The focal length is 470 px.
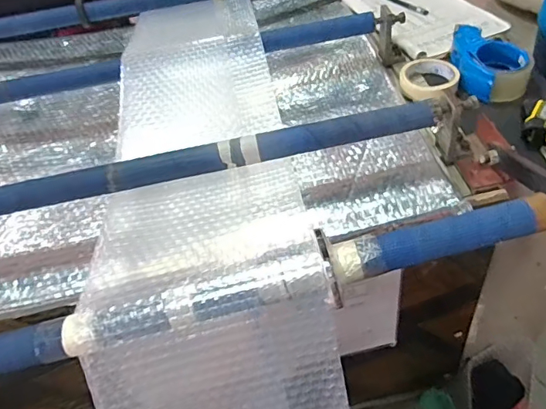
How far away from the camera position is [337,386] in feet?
1.582

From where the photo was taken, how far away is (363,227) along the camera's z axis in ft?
1.916

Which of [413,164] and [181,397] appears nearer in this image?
[181,397]

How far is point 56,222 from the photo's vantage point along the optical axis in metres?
0.671

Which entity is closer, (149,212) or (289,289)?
(289,289)

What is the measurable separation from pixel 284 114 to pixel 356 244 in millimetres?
357

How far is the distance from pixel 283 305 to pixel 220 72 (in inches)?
15.55

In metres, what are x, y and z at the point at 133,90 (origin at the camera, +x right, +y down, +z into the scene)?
(-0.209, -0.173, 0.699)

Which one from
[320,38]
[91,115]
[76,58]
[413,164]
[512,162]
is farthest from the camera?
[76,58]

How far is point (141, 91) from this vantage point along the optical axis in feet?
2.277

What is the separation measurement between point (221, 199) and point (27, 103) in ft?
1.814

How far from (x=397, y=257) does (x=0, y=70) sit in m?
0.930

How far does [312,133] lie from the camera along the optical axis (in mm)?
576

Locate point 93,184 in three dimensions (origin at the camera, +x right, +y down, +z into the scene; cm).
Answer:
(-21.3, -2.6, 57.3)

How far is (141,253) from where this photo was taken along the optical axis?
0.503 metres

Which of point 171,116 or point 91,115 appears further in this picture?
point 91,115

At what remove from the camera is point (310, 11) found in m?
0.960

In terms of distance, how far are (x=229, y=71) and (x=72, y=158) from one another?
0.957ft

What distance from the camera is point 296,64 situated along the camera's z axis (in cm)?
83.6

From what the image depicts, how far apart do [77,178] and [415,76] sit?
0.556 metres

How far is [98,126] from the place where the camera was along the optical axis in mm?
816

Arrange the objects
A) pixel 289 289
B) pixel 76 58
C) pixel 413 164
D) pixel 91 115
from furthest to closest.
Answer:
pixel 76 58 > pixel 91 115 > pixel 413 164 > pixel 289 289

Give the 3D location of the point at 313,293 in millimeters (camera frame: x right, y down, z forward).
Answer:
(39, 81, 446)
